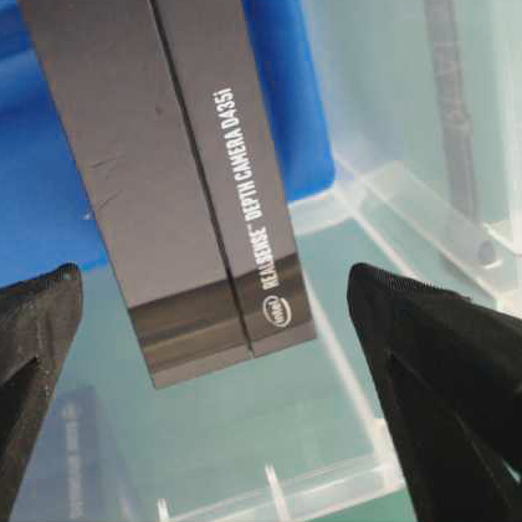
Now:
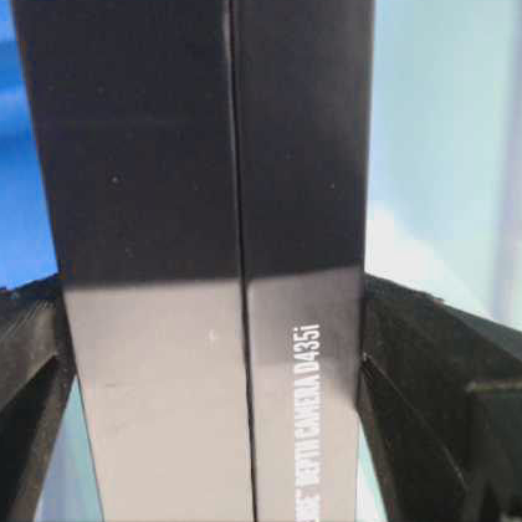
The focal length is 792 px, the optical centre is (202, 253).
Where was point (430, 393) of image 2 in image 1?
on the gripper
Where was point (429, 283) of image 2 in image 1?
[407, 203]
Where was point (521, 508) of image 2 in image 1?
on the gripper
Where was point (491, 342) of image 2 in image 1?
on the gripper
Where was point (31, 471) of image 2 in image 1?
on the gripper
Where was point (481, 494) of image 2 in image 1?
on the gripper
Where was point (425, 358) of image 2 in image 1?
on the gripper
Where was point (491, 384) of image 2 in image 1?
on the gripper
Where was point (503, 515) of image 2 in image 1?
on the gripper
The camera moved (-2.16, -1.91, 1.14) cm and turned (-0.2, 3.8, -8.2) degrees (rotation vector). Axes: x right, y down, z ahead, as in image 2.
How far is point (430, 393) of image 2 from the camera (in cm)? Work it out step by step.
In image 1: it moves with the camera, so can't triangulate
Depth ≈ 10.7 cm
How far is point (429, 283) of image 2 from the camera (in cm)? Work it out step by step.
In image 1: (407, 203)
Lens distortion: small
With the camera's turn undone = (407, 203) rotated by (0.2, -3.8, 8.2) degrees = (357, 227)
Parallax in x = 357 − 429 = -72 px
Pixels from centre = 357 − 202 = 155 px
Depth = (focal length × move right − pixels from centre × move ahead) ÷ parallax = (792 × (-2.16) − 155 × 1.14) ÷ (-72) = (-1710.72 − 176.7) ÷ (-72) = -1887.42 ÷ (-72) = 26.2 cm
